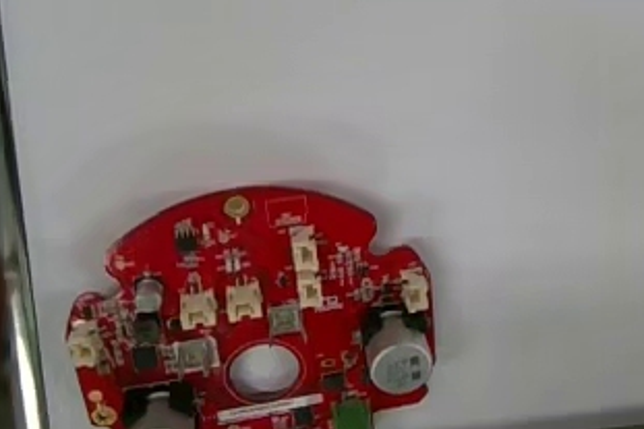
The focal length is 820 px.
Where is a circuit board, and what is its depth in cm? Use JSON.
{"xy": [251, 367], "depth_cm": 21.2}
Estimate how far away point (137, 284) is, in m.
0.19
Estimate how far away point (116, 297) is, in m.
0.20
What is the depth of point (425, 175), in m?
0.22
